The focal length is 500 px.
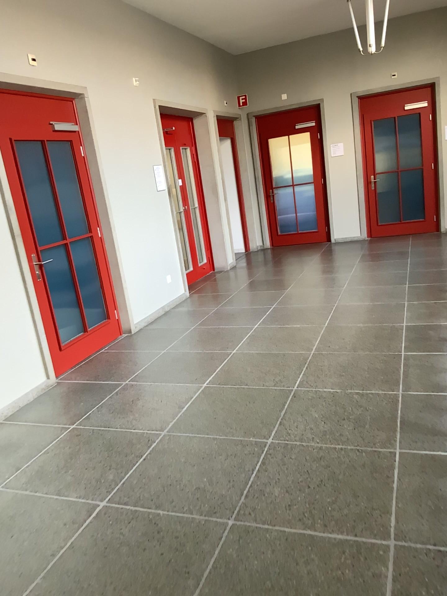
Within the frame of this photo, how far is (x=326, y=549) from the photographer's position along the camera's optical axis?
2.01m

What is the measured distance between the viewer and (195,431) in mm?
3074

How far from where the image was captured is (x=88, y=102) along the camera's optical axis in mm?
4723

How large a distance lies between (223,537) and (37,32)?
4118mm

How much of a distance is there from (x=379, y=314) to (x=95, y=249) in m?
2.85

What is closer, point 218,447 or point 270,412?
point 218,447

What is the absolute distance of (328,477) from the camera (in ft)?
8.05

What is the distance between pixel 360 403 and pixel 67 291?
2.81 metres

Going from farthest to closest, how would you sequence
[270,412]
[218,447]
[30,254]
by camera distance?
[30,254] > [270,412] > [218,447]

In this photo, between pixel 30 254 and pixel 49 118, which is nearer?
pixel 30 254

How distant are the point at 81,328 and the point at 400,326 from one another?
2.95 metres

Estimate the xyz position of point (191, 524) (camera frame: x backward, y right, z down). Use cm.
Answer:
(-226, -15, 103)

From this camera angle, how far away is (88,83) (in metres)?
4.71

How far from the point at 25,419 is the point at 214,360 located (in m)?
1.51

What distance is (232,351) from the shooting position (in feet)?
14.2

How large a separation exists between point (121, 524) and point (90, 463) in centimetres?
62

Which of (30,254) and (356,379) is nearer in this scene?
(356,379)

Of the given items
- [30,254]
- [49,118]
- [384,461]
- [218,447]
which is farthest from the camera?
[49,118]

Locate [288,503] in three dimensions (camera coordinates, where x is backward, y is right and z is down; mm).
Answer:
(-2303, 298, 958)

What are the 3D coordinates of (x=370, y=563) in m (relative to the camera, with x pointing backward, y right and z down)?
(-1.91, 0.56, 1.03)

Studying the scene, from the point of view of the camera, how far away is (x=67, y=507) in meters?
2.49

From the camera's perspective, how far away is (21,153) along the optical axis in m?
3.96

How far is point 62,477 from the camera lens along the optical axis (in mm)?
2760
